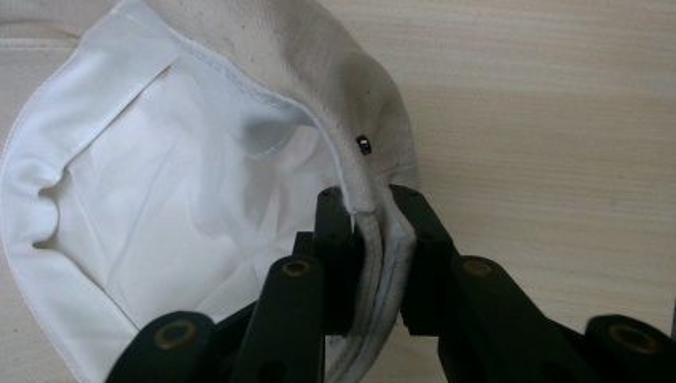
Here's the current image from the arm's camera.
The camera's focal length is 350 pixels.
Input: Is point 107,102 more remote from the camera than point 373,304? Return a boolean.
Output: True
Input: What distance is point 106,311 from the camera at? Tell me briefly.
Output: Measured from the camera, point 106,311 is 7.4 in away.
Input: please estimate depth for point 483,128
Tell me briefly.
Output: The scene depth at point 483,128 is 5.9 in.
